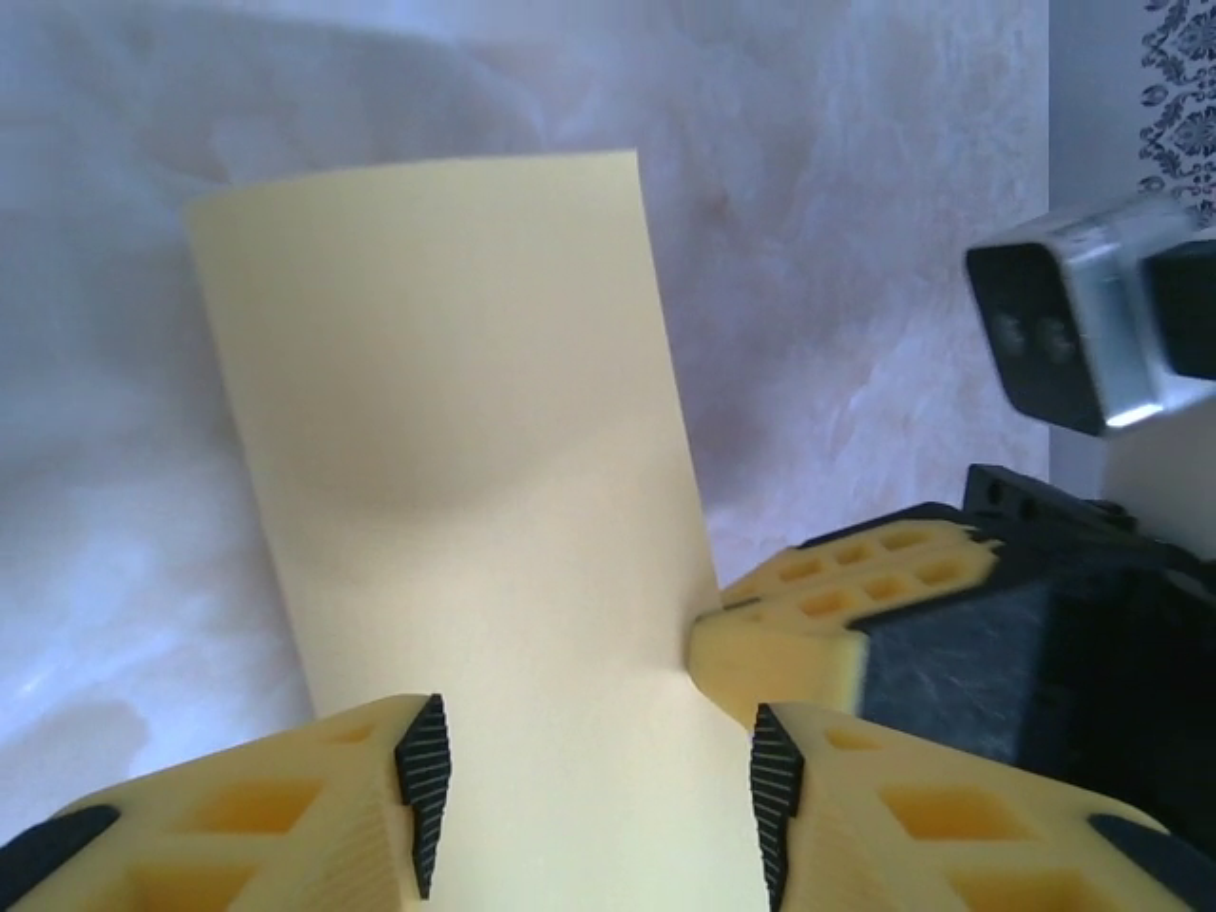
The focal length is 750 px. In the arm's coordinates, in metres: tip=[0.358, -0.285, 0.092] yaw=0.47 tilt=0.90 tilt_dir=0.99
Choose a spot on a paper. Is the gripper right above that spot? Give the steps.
Paper: at (458, 439)
Going straight down, the gripper lands at: (365, 643)
Error right in the picture ≈ 0.011 m
Error up in the picture ≈ 0.036 m
Picture right, in the arm's axes = (cos(yaw), sin(yaw)) = (cos(0.47), sin(0.47)) = (0.892, 0.453)
Picture up, in the arm's axes = (-sin(yaw), cos(yaw)) = (-0.453, 0.892)
Move = error right · picture right + error up · picture up = 0.011 · (0.892, 0.453) + 0.036 · (-0.453, 0.892) = (-0.006, 0.037) m
New position = tip + move = (0.358, -0.285) + (-0.006, 0.037) = (0.352, -0.248) m
Distance to move = √((-0.006)² + 0.037²) = 0.037 m
Lined up (within 0.02 m)? 0.037 ≥ 0.02, so no
